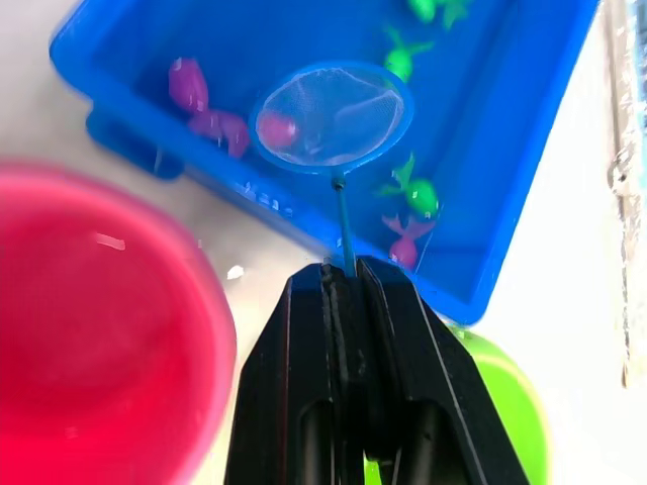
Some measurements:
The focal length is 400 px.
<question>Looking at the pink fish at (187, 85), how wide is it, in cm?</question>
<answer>1.8 cm</answer>
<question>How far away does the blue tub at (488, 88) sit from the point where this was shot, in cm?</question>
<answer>26.4 cm</answer>
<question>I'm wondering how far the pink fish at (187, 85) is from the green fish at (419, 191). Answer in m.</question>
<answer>0.142 m</answer>
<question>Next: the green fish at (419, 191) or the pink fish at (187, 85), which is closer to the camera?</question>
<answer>the pink fish</answer>
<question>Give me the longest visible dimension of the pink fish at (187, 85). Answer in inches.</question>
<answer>1.0 in</answer>
